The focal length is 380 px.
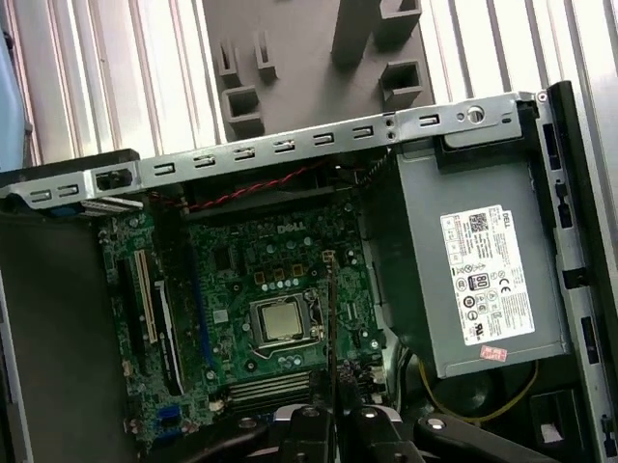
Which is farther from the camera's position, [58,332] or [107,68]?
[107,68]

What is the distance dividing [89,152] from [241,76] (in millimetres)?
168

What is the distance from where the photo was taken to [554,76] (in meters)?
0.38

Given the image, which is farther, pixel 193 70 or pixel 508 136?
pixel 193 70

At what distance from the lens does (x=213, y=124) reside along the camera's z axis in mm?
377

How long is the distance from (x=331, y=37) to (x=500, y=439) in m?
0.37

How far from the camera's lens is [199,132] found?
1.236ft

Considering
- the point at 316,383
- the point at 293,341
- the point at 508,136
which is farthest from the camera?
the point at 293,341

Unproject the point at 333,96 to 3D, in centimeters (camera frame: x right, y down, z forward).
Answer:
(2.4, -13.7, 37.6)

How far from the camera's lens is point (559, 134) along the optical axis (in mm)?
214

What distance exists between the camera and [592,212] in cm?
20.9

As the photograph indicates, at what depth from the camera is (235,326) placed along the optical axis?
360 mm

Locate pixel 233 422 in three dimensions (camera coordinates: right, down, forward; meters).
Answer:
(-0.021, 0.052, 0.106)

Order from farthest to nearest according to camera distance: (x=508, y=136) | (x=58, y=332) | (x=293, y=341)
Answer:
(x=293, y=341)
(x=58, y=332)
(x=508, y=136)

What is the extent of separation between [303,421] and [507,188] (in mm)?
184

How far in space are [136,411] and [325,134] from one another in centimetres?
31.1

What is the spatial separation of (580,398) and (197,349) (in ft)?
0.91

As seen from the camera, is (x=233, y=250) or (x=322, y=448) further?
(x=233, y=250)

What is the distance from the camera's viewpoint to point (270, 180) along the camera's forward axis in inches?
8.63

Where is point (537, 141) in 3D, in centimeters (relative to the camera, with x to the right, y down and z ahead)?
(13.0, -5.4, 21.5)

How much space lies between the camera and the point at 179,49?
14.91 inches

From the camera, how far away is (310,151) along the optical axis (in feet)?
0.68

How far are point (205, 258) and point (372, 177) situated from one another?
17.3 cm
